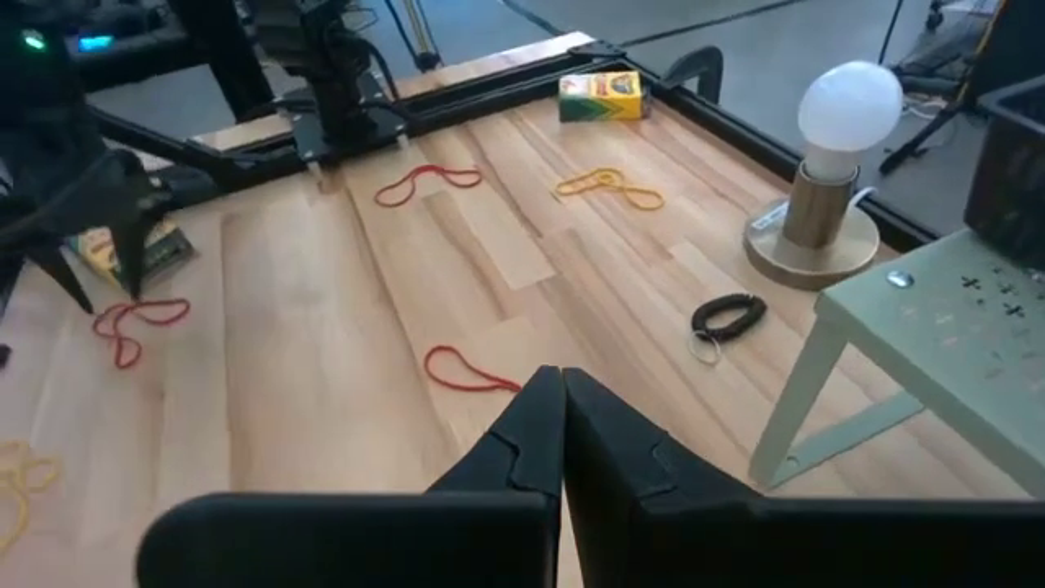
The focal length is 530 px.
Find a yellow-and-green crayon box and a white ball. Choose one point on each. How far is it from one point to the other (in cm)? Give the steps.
Yellow-and-green crayon box: pixel (600, 97), depth ≈ 61.4 cm
White ball: pixel (851, 108), depth ≈ 33.2 cm
Gap across the image ≈ 16.2 cm
Depth gap = 61.4 − 33.2 = 28.2 cm
Straight-line distance = √(gap across the image² + depth gap²) = √(16.2² + 28.2²) = 32.5 cm
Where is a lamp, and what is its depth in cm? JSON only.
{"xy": [810, 237], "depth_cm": 40.6}
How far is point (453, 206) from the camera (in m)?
0.538
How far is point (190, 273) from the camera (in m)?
0.502
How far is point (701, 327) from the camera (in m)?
0.384
